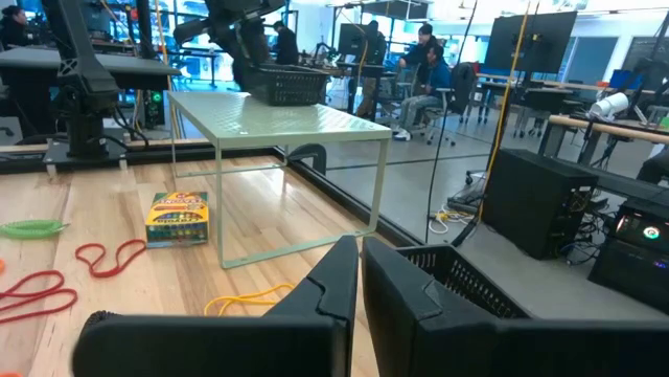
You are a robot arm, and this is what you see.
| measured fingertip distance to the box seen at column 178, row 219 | 38.2 centimetres |
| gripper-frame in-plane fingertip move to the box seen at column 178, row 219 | left by 20.7 centimetres and down by 12.8 centimetres |
